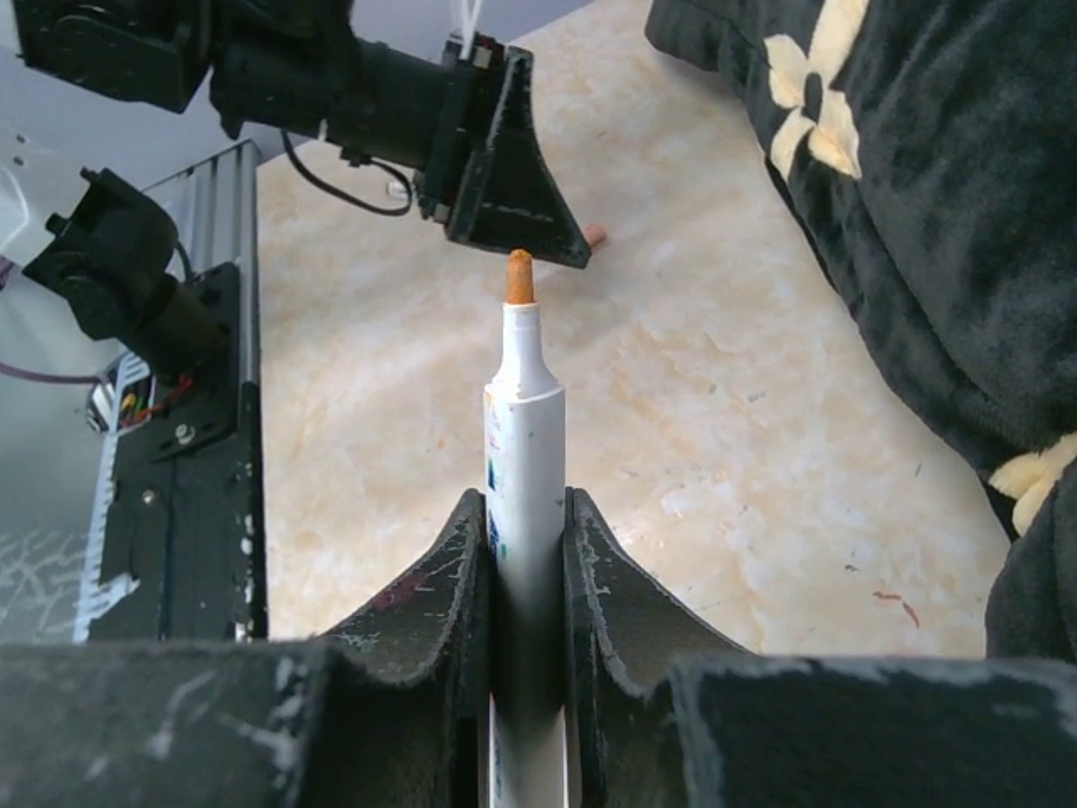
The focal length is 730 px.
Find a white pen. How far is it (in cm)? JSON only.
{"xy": [520, 391], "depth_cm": 10.6}
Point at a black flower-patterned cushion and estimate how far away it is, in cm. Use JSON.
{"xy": [1017, 142], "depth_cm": 24.8}
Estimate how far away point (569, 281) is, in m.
0.50
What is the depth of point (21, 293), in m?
0.73
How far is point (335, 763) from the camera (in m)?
0.04
